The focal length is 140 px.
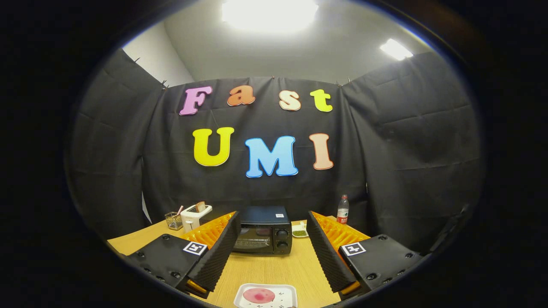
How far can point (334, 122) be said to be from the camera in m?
1.022

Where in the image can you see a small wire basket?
(173, 220)

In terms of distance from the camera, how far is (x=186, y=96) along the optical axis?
89.1cm

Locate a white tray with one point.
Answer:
[282, 291]

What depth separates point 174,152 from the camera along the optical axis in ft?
2.632

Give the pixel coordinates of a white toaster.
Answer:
(195,216)

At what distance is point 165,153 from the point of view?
77.3 cm

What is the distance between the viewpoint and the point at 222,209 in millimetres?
795

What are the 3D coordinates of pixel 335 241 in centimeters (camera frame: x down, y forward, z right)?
(7.4, 7.8, 4.4)

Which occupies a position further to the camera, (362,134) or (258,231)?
(362,134)

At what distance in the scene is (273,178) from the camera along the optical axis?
883mm

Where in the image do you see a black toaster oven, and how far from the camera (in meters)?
[263, 235], 0.391 meters

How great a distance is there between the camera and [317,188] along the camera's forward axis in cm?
90.7

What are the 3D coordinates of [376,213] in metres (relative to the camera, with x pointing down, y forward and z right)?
(0.432, 0.647, 0.646)

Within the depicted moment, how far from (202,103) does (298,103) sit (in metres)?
0.780

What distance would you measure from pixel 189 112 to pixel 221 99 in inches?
11.22

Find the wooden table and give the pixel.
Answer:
[274, 269]

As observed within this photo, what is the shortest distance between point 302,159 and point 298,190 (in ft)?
0.791

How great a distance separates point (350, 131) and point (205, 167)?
1.115 m

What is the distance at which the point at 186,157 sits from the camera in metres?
0.820

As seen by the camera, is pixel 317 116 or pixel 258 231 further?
pixel 317 116

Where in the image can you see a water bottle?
(342, 210)
